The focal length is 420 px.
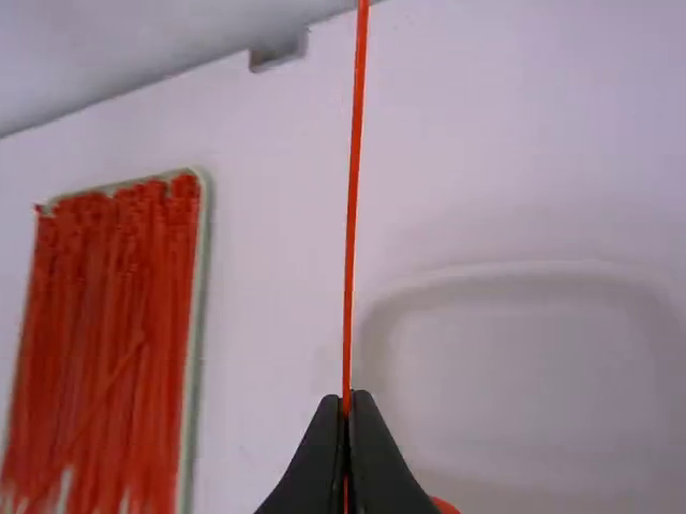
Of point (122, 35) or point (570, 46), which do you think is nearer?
point (570, 46)

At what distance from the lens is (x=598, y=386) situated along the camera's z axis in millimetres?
242

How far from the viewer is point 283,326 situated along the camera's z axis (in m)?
0.343

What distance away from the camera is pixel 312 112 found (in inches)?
14.66

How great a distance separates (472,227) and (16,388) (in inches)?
20.25

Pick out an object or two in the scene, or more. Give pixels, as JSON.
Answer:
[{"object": "tie", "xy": [352, 214]}]

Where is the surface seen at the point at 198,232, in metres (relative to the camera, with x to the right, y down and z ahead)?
(-0.134, -0.027, 0.387)

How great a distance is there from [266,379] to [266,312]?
0.055 m

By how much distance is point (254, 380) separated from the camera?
1.133 feet

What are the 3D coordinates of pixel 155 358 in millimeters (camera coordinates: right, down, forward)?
(-173, 88, 383)

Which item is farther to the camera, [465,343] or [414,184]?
[414,184]

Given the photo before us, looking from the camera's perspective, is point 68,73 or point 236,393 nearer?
point 236,393

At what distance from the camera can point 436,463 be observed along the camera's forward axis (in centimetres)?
27.1

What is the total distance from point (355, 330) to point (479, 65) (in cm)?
22.0

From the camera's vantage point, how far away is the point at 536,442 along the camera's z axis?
0.250m

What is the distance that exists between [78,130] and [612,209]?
58.2 cm

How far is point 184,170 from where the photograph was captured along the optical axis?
0.414 metres

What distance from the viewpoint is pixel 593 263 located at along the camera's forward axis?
256mm
